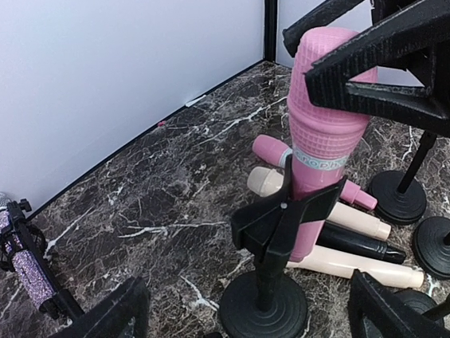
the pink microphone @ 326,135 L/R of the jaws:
Right.
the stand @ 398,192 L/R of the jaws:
Right.
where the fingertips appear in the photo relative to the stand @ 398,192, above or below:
Below.
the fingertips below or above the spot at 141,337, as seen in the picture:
Above.
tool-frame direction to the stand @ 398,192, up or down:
Down.
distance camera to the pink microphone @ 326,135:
0.12 meters.
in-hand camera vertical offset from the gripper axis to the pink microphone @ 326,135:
Up by 0.04 meters.
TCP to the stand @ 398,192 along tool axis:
0.28 meters.
